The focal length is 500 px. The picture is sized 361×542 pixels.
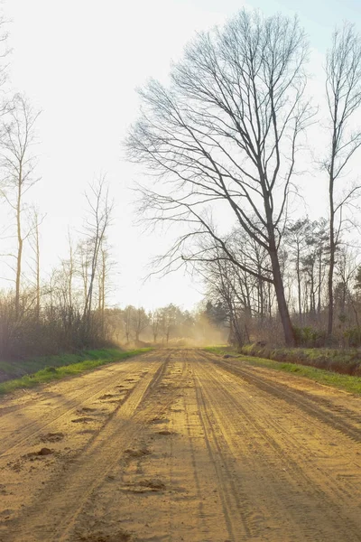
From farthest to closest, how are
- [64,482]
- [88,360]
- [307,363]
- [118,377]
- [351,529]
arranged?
[88,360]
[307,363]
[118,377]
[64,482]
[351,529]

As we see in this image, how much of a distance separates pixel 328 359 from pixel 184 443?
1304 centimetres

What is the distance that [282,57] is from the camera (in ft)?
80.5

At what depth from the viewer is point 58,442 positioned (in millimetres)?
6598

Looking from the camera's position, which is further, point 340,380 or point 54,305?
point 54,305

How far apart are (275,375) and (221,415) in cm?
827

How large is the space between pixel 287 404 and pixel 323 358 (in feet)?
31.8

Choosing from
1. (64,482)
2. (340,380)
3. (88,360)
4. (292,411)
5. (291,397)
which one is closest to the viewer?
(64,482)

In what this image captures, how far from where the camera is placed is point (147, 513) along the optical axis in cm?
404

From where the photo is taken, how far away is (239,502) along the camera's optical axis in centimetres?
427

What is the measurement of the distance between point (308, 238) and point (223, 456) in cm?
4400

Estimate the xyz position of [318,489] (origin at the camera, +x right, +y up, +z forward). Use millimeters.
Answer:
(1259, -1994, 4605)

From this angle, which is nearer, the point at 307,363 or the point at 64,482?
the point at 64,482

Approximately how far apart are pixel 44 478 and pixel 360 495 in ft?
9.82

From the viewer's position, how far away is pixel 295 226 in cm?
4162

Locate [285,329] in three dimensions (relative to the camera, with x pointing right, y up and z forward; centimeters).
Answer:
(542, -300, 2594)

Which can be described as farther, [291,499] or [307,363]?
[307,363]

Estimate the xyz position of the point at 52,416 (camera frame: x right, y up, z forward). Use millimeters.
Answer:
(-2159, -2464, 8508)

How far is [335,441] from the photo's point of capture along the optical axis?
21.3 ft

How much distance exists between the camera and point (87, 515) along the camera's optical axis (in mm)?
4000

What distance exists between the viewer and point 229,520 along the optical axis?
3883 millimetres

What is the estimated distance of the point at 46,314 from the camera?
88.9ft

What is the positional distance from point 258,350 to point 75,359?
11308 millimetres
